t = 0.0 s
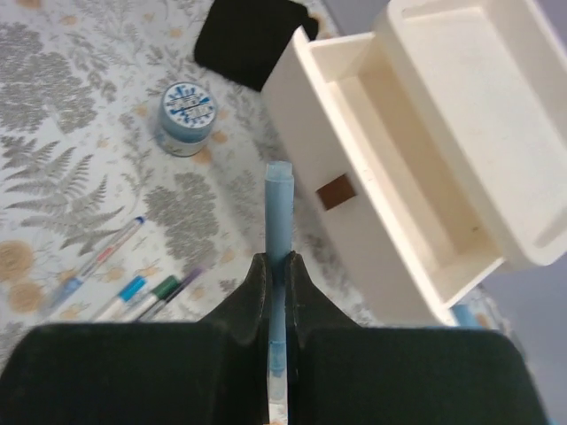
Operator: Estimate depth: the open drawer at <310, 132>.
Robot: 11.7 in.
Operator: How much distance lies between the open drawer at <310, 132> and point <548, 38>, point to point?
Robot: 11.5 in.
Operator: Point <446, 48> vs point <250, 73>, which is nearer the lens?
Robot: Point <446, 48>.
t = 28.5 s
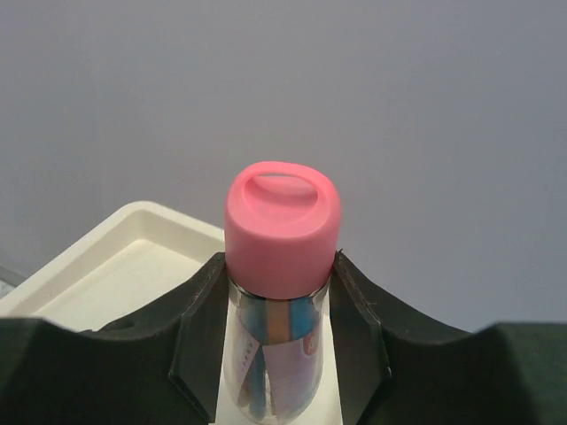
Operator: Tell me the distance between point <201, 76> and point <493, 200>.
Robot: 11.6 in.
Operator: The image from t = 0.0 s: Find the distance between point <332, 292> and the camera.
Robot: 19.2 in.
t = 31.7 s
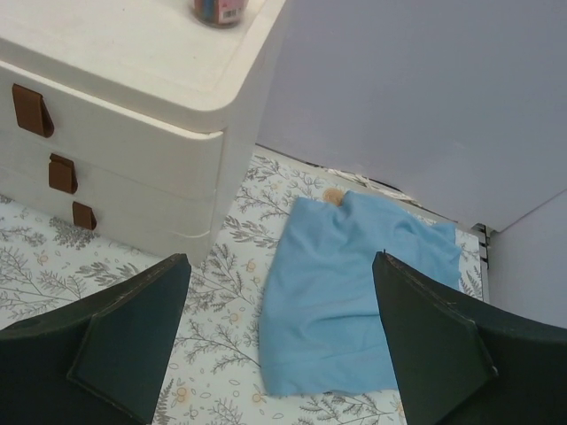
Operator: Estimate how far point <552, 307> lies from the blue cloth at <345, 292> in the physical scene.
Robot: 10.8 in.
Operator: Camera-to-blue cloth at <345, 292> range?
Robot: 16.7 in.
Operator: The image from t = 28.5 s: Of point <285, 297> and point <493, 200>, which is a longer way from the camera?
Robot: Point <493, 200>.
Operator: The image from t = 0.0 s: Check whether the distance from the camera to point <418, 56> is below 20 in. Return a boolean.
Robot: True
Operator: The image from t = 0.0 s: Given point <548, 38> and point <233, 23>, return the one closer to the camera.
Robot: Point <548, 38>.
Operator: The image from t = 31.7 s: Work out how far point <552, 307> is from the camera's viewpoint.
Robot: 17.6 in.
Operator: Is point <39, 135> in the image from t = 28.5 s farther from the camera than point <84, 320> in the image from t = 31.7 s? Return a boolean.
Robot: True
